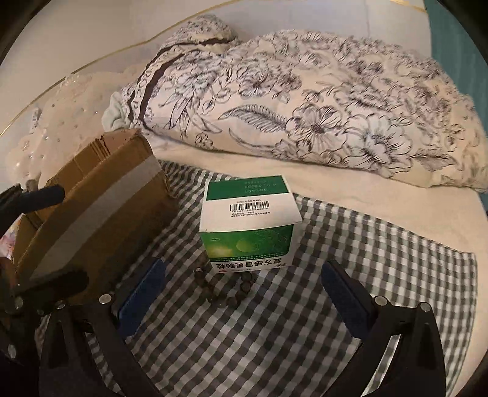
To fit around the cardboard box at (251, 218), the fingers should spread 3.5 inches.
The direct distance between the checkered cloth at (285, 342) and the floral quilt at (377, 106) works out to 14.5 inches.
